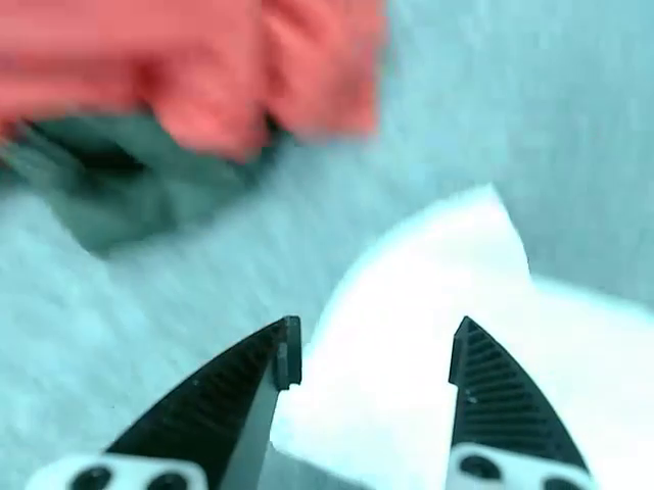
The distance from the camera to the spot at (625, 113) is 22.4 cm.
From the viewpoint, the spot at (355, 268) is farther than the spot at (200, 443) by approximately 15.2 cm.
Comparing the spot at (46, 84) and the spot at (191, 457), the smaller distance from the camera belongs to the spot at (191, 457).
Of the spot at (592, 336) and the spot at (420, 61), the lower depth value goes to the spot at (420, 61).
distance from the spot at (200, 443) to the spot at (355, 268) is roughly 15.9 cm
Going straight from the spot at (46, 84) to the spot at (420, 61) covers 15.0 cm.
